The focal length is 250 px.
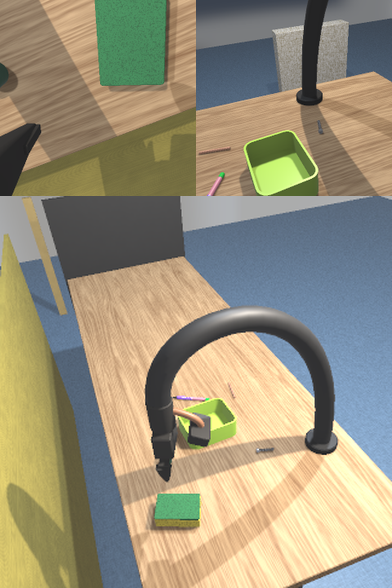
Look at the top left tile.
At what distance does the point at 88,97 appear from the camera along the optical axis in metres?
0.33

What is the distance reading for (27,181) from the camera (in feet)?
2.59

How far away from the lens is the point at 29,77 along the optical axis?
1.077ft

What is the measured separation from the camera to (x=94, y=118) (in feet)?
1.14

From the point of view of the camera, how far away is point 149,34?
24.8 cm

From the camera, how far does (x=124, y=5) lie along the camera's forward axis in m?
0.24

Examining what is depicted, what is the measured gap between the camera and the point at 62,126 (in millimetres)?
357

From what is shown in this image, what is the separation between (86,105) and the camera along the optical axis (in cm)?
33.8
